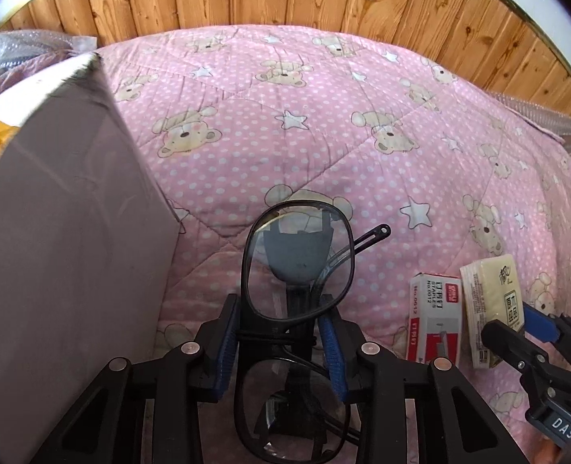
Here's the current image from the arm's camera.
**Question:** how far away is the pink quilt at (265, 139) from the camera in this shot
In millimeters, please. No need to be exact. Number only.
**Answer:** 186

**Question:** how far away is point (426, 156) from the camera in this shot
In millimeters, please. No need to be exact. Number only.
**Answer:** 200

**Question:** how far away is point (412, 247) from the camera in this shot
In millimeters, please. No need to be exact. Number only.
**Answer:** 160

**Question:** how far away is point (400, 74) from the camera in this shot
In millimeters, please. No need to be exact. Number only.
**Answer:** 270

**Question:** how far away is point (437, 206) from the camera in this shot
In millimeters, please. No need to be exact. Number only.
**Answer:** 176

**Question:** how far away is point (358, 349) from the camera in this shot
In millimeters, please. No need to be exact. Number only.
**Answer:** 76

